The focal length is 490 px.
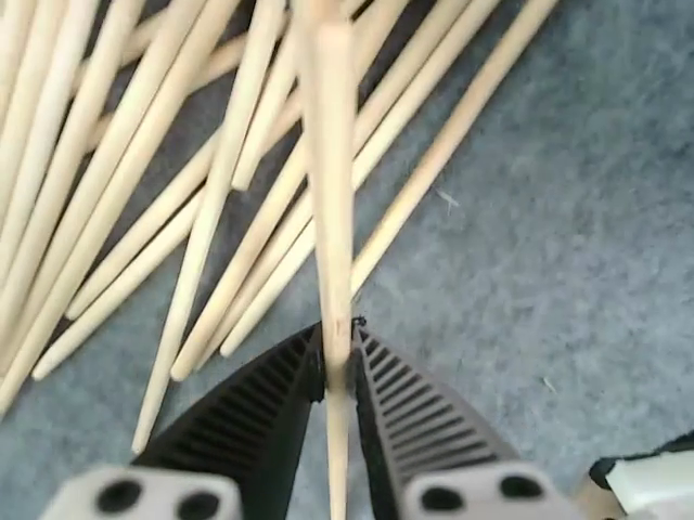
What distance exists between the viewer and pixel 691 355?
0.510ft

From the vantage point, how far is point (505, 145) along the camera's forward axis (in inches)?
4.94

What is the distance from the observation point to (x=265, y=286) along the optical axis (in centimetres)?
14.1

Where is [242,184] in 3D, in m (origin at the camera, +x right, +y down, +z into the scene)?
(-0.026, -0.019, 0.125)

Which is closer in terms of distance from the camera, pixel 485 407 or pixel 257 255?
pixel 257 255

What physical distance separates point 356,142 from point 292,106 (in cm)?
1.8

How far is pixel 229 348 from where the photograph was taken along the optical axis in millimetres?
151

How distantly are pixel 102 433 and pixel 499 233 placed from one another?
151 millimetres

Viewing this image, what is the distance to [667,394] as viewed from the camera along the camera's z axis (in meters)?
0.163

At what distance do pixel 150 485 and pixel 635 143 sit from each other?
131 mm

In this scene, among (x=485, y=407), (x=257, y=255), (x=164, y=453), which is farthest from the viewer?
(x=485, y=407)

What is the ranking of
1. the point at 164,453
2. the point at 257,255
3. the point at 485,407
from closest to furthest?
the point at 164,453, the point at 257,255, the point at 485,407

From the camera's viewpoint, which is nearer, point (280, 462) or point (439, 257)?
point (280, 462)

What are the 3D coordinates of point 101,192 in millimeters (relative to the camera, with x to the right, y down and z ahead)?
(-63, -17, 126)

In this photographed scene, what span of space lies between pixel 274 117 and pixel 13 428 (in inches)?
5.85

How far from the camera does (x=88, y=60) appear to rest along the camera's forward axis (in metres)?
0.114

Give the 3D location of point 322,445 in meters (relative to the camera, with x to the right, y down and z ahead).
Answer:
(-0.008, 0.067, 0.174)

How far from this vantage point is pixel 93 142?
122 mm

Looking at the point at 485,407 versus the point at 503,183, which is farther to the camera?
the point at 485,407

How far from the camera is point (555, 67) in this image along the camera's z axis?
0.383ft

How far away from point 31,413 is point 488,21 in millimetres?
187

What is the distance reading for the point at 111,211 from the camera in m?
0.129

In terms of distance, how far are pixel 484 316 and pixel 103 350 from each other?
0.120 meters
